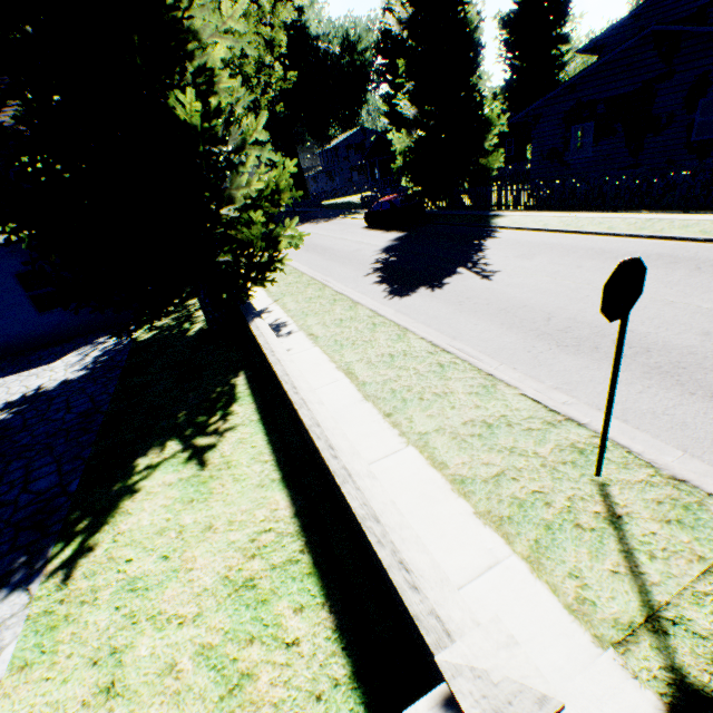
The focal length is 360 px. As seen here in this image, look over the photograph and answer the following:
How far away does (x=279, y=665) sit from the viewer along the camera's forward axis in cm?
291

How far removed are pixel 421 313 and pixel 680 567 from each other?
22.2 feet

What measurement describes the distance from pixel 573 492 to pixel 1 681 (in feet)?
18.5

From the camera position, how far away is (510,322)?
7.64m

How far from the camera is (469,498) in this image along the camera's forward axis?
3.85m

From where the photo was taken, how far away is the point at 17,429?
7.41 meters

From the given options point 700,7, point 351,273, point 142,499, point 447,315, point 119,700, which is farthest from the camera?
point 700,7

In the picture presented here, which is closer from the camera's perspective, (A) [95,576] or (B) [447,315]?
(A) [95,576]

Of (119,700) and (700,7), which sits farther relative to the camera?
(700,7)

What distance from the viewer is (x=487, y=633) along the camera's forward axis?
201 centimetres

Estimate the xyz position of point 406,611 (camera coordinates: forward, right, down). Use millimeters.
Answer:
(2660, 370, 1900)

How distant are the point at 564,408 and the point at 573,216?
13854 mm

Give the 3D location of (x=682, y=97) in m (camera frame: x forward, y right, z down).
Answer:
(15.84, 14.48, -11.51)

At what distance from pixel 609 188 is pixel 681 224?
4.47 m

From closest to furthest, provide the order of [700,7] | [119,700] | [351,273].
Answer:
[119,700], [351,273], [700,7]

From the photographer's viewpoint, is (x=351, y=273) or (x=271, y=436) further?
(x=351, y=273)

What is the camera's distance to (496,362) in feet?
20.9

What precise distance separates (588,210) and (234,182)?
15.3 metres

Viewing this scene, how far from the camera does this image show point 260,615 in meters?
3.28

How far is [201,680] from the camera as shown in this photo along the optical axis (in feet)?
9.58

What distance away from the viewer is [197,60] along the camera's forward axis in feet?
26.2

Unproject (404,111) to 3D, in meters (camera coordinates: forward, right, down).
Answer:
(21.89, 2.98, -15.02)

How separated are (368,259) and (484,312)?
8.28 metres
